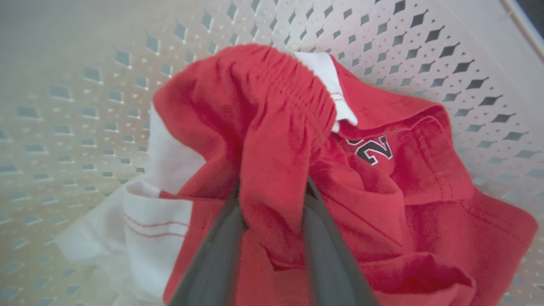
In this picture, how far from the camera is pixel [449, 83]? About 13.4 centimeters from the camera.
Depth estimate for pixel [141, 113], please. 12.3 centimeters from the camera.
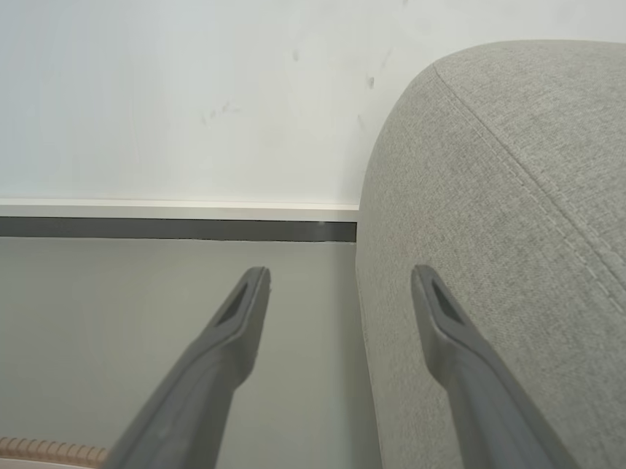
In this picture, how far from the camera is pixel [148, 239]? About 58.0 centimeters from the camera.
Depth estimate for pixel [245, 41], please. 41.7 centimeters from the camera.
